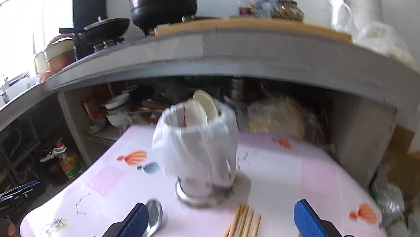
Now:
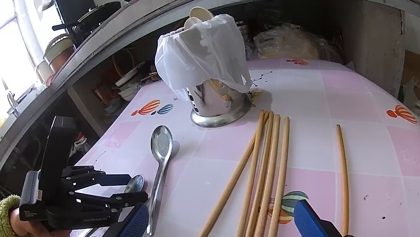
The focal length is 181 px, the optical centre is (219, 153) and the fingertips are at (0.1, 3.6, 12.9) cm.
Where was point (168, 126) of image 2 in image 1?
[159, 200]
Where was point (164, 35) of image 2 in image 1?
[166, 123]
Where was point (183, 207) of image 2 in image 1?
out of view
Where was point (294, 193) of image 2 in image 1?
out of view
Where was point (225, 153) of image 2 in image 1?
out of view
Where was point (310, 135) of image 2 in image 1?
[275, 234]
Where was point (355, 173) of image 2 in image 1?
out of view
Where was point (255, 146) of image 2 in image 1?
out of view
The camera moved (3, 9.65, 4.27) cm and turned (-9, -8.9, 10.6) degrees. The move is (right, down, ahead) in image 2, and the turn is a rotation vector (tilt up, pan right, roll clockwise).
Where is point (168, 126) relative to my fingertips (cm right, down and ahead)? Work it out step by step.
Same point in image 1: (159, 200)
Lens distortion: too large to triangulate
Depth ≈ 34.7 cm
Right of the camera ≈ -10.3 cm
Down from the camera ≈ -5.4 cm
From the fingertips = (right, down, depth) − fingertips = (-10.3, -5.4, 34.7) − (0.1, 3.6, 12.9) = (-10.4, -9.0, 21.8) cm
Between the fingers? no
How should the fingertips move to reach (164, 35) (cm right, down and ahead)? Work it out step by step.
Same point in image 1: (166, 123)
Lens distortion: too large to triangulate
Depth ≈ 23.2 cm
Right of the camera ≈ -8.7 cm
Down from the camera ≈ -18.6 cm
From the fingertips = (right, down, depth) − fingertips = (-8.7, -18.6, 23.2) − (0.1, 3.6, 12.9) = (-8.8, -22.2, 10.3) cm
Between the fingers? no
